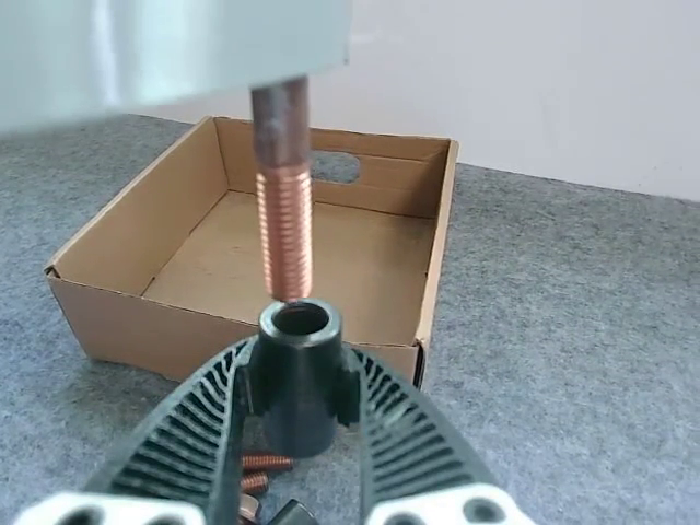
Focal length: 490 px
What depth would a depth sensor at the camera report for the black sleeve seen at x=295, y=372? 103 millimetres
Under 100 millimetres from the camera, the spot at pixel x=78, y=413? Write 1 for yes and 0 for no. 0
Q: distance between the spot at pixel x=602, y=58 and the black sleeve seen at x=295, y=372? 360 millimetres
Distance of the spot at pixel x=602, y=58 from the lens? 357 millimetres
Farther one, the spot at pixel x=378, y=260 or the spot at pixel x=24, y=458? the spot at pixel x=378, y=260
At what distance from the camera does the spot at pixel x=514, y=91 appear? 393 millimetres
how about the spot at pixel x=511, y=378, is it farther than 600 millimetres from the camera
Write 1 for yes and 0 for no. 0
